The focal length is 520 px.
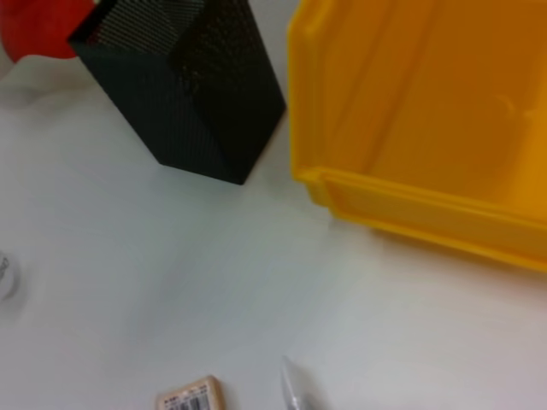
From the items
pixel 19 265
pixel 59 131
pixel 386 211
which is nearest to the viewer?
pixel 386 211

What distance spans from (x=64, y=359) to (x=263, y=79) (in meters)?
0.205

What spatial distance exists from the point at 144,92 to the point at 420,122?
0.166 m

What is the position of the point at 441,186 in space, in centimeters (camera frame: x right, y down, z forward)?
(9.2, -1.1, 29.5)

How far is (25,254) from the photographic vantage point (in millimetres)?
353

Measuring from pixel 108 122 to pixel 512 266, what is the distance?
0.303m

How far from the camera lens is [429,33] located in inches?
13.61

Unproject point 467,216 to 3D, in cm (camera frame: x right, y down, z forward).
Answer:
(7.6, 0.4, 21.0)

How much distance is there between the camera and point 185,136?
0.311 m

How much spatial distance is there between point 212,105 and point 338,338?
0.470 ft

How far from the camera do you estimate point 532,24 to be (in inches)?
13.10

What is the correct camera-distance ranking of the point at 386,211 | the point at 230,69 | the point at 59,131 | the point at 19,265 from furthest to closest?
the point at 59,131
the point at 19,265
the point at 230,69
the point at 386,211

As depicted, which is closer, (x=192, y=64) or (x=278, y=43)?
(x=192, y=64)

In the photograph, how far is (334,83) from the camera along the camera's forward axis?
9.47 inches

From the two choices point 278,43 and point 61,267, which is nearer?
point 61,267

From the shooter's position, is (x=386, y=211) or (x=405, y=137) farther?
(x=405, y=137)

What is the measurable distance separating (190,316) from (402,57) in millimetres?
197

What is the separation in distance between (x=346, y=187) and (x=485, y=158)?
10.8 cm

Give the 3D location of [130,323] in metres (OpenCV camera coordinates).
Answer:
(-0.086, 0.068, 0.302)

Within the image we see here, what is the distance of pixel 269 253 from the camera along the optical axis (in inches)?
11.92

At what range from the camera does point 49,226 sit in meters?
0.361

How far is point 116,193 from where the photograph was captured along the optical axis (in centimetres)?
36.2

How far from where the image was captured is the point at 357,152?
0.290m
